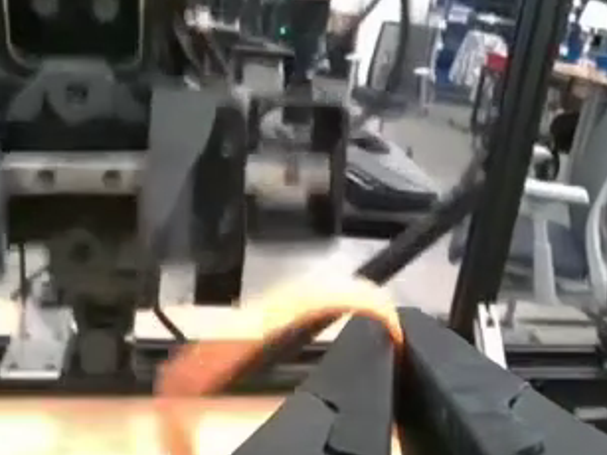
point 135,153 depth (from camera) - 209mm
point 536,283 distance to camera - 1924mm
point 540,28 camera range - 546mm
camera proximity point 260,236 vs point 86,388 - Point 260,236
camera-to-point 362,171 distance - 1093mm
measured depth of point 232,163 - 205mm
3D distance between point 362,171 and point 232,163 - 900mm
